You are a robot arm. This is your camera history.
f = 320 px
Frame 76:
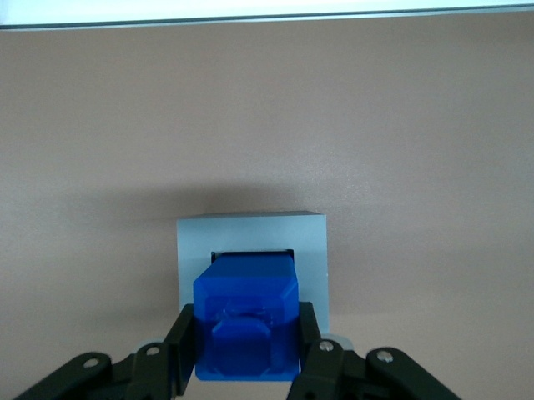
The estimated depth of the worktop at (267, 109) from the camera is 10.8 inches.
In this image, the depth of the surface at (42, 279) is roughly 10.4 inches.
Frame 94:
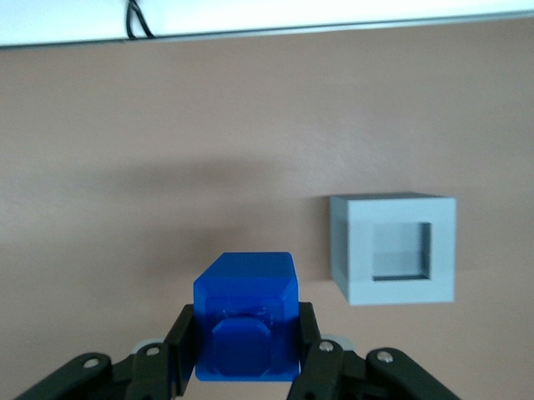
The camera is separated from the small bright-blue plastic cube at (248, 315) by 5.1 inches.
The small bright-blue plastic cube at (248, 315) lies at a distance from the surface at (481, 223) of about 12.7 inches.
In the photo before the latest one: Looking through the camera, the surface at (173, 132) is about 10.7 inches away.
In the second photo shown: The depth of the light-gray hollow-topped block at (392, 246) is 10.9 inches.
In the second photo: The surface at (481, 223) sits 13.6 inches from the camera.
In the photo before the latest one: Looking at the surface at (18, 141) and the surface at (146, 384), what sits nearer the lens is the surface at (146, 384).
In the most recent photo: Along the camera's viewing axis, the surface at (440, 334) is 13.8 inches out.
